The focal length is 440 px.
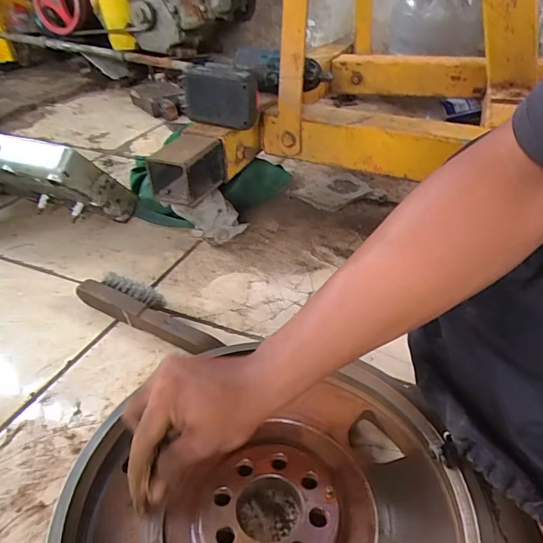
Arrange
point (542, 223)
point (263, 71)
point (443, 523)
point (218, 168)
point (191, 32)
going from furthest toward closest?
point (191, 32), point (263, 71), point (218, 168), point (443, 523), point (542, 223)

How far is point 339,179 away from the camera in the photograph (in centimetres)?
86.6

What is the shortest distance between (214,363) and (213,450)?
67mm

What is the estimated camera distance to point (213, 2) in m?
1.261

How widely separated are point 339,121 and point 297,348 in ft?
1.445

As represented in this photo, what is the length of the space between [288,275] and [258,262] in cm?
5.6

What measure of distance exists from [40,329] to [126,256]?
0.168m

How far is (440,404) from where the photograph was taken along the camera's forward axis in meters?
0.346

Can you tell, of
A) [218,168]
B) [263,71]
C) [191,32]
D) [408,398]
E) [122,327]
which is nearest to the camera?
[408,398]

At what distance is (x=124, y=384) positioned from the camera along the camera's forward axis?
478mm

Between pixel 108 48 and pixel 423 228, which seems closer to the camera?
pixel 423 228

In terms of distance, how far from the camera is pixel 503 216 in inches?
11.49

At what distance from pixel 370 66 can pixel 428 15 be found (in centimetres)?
25.0

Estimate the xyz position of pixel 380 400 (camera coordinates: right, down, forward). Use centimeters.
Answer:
(10.2, 12.1, 41.6)

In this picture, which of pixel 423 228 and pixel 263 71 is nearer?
pixel 423 228

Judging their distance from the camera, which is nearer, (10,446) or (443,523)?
(443,523)

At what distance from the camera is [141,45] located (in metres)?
1.353

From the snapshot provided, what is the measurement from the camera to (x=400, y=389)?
40.7 cm

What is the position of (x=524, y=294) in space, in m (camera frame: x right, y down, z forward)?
(0.188, 0.017, 0.329)

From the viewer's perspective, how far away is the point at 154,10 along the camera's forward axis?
128.4cm

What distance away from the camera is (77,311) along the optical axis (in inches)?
22.67

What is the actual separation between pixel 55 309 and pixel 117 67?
1.119 m

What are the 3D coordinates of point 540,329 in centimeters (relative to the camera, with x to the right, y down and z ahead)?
(19.3, 4.2, 31.8)
